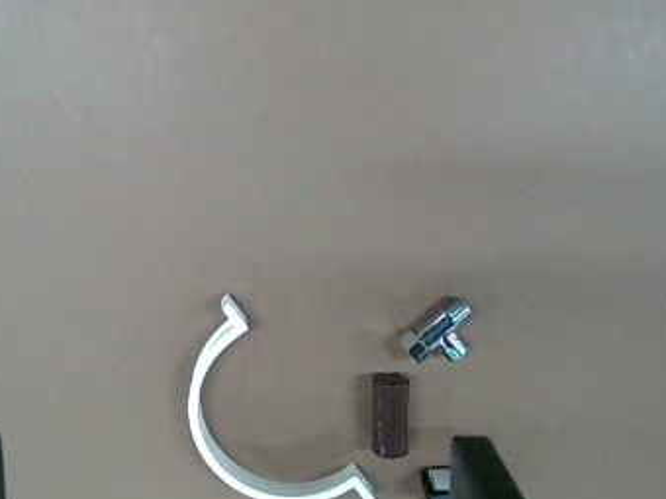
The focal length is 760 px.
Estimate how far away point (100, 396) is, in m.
0.609
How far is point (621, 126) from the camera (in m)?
0.590
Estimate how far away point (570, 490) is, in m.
0.627
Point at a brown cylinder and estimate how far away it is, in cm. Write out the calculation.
Position in the image: (388, 384)
Opposite edges: (390, 372), (390, 456)
Span in the image = 456 − 372 = 84 px
True span ≈ 6.6 cm
Depth = focal length × true span ÷ span in the image = 760 × 6.6 ÷ 84 = 59.7 cm
